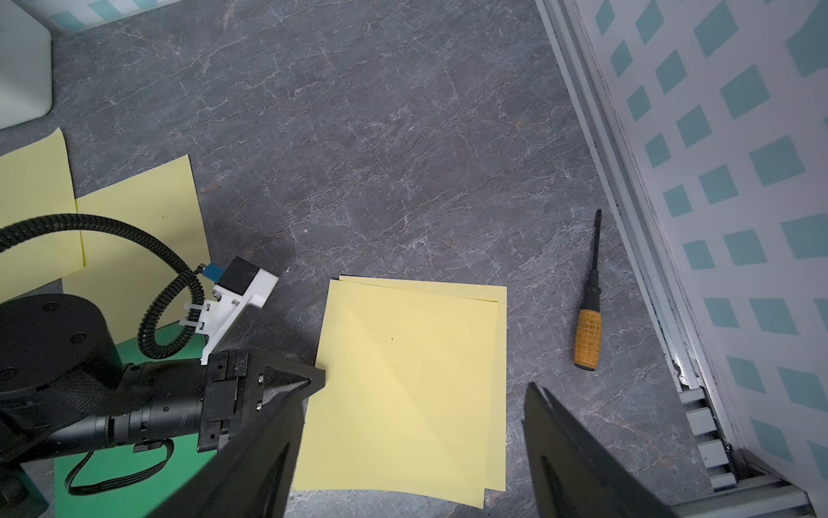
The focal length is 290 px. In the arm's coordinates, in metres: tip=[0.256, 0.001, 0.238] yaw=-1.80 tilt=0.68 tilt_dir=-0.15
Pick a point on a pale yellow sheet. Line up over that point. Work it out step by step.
Pale yellow sheet: at (125, 276)
Going straight down, the gripper lands at: (423, 348)
Error right in the picture ≈ -0.369 m
Error up in the picture ≈ 0.076 m
Picture right, in the arm's axes = (cos(yaw), sin(yaw)) = (cos(-1.80), sin(-1.80)) = (-0.227, -0.974)
Picture up, in the arm's axes = (-sin(yaw), cos(yaw)) = (0.974, -0.227)
Move = error right × picture right + error up × picture up = -0.369 × (-0.227, -0.974) + 0.076 × (0.974, -0.227) = (0.158, 0.342) m
New position = tip + move = (0.256, 0.001) + (0.158, 0.342) = (0.414, 0.343) m
Distance to move = √(0.158² + 0.342²) = 0.377 m
Lined up to begin with (within 0.02 m)? 0.377 ≥ 0.02, so no
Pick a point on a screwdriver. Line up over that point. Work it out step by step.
Screwdriver: at (588, 333)
Going straight down, the gripper lands at: (423, 348)
Error right in the picture ≈ 0.169 m
Error up in the picture ≈ 0.017 m
Picture right, in the arm's axes = (cos(yaw), sin(yaw)) = (cos(-1.80), sin(-1.80)) = (-0.227, -0.974)
Picture up, in the arm's axes = (-sin(yaw), cos(yaw)) = (0.974, -0.227)
Move = error right × picture right + error up × picture up = 0.169 × (-0.227, -0.974) + 0.017 × (0.974, -0.227) = (-0.022, -0.168) m
New position = tip + move = (0.256, 0.001) + (-0.022, -0.168) = (0.234, -0.167) m
Distance to move = √((-0.022)² + (-0.168)²) = 0.169 m
Lined up to begin with (within 0.02 m)? 0.169 ≥ 0.02, so no
